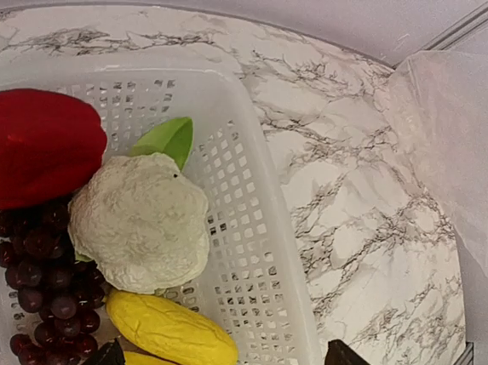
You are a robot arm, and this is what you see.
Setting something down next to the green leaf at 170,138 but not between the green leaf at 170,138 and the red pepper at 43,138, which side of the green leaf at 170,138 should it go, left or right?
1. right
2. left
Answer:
1.
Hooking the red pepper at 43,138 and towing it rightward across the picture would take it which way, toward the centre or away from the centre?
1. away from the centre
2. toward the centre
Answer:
2.
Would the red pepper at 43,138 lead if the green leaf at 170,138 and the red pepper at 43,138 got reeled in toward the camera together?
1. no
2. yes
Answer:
2.
